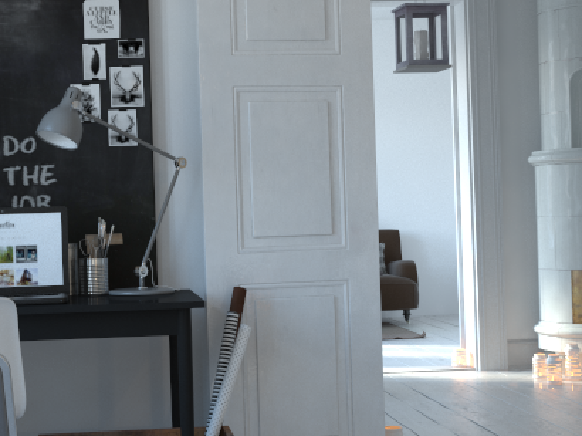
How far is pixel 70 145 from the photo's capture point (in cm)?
420

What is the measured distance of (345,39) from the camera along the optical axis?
15.4 ft

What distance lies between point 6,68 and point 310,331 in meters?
1.47

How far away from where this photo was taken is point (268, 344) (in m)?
4.59

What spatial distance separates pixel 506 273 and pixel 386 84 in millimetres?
4293

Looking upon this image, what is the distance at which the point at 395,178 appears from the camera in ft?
39.3

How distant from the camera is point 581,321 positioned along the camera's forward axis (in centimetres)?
752

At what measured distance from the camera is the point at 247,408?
457 cm

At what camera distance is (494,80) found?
7957 mm

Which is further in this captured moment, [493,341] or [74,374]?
[493,341]

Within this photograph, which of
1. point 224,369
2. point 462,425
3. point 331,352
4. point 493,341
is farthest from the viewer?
point 493,341

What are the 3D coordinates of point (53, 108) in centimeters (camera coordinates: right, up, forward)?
(-79, 36, 414)

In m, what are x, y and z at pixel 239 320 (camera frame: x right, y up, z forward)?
(-0.19, -0.36, 4.47)

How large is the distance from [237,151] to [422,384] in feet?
10.6

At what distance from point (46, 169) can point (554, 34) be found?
406 centimetres

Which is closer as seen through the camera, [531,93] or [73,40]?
[73,40]

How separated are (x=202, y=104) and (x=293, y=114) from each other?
1.13 feet

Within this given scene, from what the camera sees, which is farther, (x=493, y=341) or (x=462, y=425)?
(x=493, y=341)

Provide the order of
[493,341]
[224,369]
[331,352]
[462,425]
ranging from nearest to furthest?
[224,369], [331,352], [462,425], [493,341]

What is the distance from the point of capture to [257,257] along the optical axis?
4.58m

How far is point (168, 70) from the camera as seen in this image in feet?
15.4

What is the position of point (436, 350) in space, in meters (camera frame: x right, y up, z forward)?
(1.04, -0.95, 9.17)

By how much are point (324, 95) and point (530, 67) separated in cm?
368
